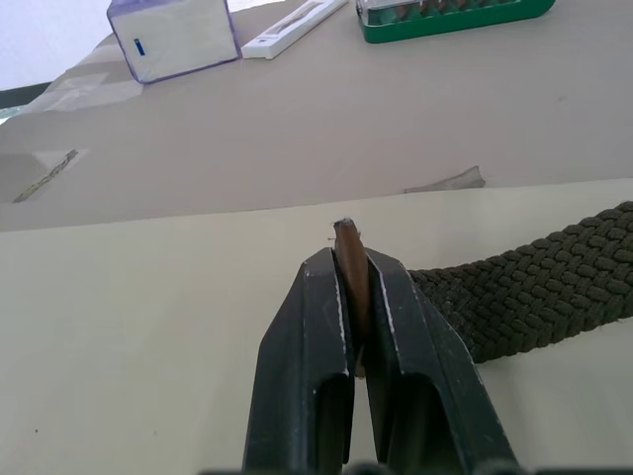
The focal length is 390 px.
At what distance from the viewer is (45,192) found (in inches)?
9.38

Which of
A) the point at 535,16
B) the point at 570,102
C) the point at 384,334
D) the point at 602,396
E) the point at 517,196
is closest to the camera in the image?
the point at 384,334

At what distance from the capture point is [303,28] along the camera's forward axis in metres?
0.377

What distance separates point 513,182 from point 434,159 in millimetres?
38

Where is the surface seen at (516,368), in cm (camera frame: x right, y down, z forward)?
(5.4, 3.5, 10.2)

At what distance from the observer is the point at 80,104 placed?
345mm

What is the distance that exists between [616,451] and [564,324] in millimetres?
30

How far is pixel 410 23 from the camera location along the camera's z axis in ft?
1.018

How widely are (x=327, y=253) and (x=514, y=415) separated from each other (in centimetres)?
6.5

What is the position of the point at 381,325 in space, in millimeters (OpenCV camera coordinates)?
(12, 16, 68)

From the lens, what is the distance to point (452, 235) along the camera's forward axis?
0.147 meters

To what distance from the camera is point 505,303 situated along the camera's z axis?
105mm

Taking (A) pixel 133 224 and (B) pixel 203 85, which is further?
(B) pixel 203 85

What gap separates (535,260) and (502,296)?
0.59 inches

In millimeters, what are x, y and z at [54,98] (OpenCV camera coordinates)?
(-246, -131, 368)

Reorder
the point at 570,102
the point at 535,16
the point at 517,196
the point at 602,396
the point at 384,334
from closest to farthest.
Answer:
the point at 384,334 < the point at 602,396 < the point at 517,196 < the point at 570,102 < the point at 535,16

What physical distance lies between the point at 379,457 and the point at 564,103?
0.211 m

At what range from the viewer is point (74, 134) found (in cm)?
29.9

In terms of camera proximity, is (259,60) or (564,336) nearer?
(564,336)

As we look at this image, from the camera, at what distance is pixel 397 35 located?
0.316 meters

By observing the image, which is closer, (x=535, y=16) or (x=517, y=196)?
(x=517, y=196)

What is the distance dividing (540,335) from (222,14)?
34.3 cm

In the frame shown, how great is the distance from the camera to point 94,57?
44.8 cm
